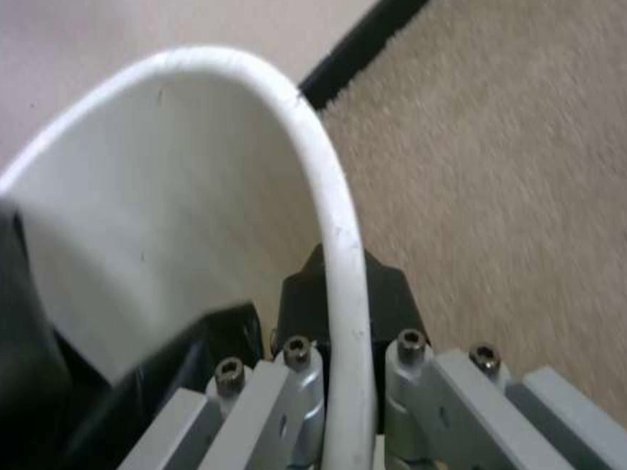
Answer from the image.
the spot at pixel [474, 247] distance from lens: 14 inches
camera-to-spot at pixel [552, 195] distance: 13 inches
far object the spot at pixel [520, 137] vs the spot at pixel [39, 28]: the spot at pixel [520, 137]
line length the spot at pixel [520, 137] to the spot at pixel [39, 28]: 18 inches
